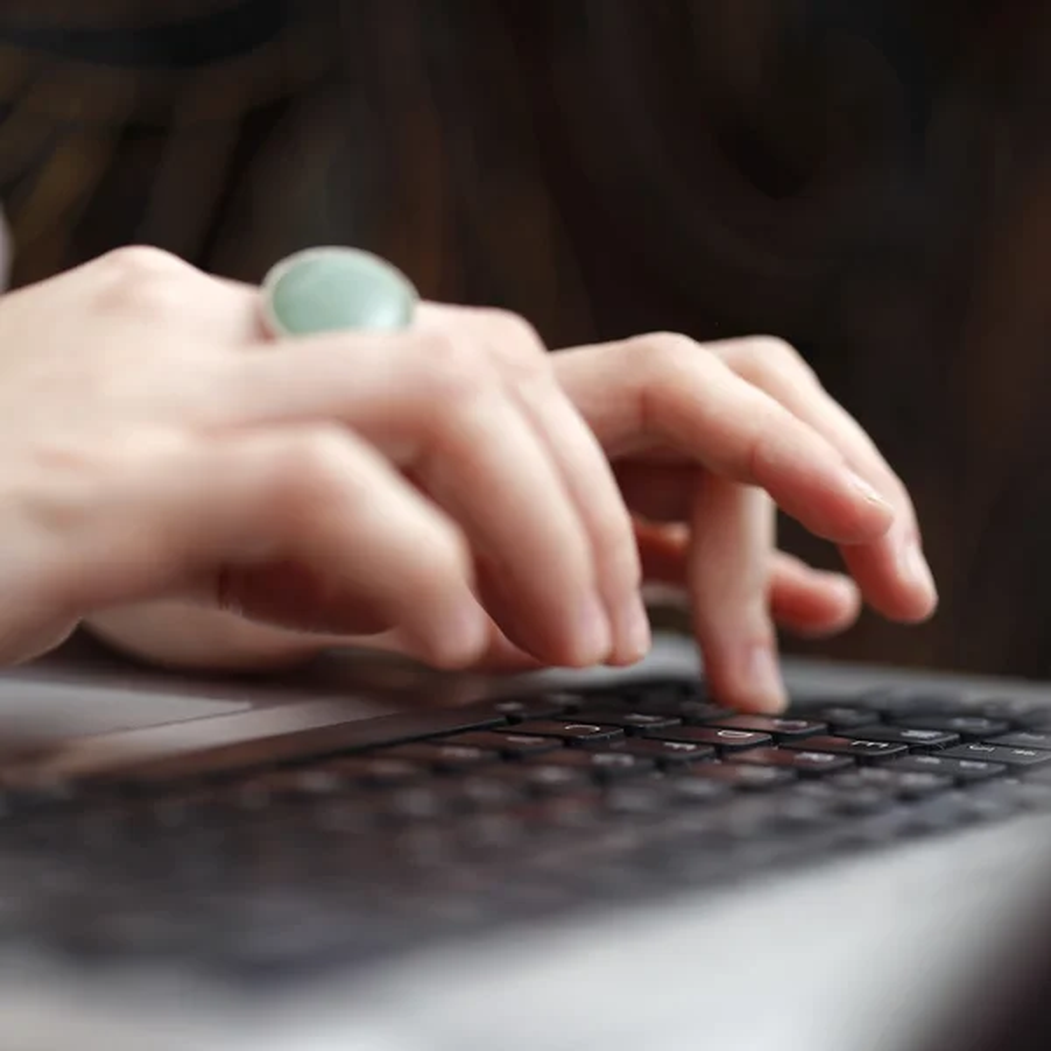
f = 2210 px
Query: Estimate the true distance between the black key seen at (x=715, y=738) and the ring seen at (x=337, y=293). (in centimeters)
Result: Around 8.6 cm, point to point.
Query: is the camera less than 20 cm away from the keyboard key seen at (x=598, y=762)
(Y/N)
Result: N
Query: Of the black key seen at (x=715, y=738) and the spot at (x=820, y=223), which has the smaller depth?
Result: the black key seen at (x=715, y=738)
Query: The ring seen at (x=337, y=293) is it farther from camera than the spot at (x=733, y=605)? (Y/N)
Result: N
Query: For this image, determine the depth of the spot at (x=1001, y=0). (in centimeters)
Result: 44.0 cm, roughly.
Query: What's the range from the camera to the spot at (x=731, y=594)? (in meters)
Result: Close to 0.395 m.
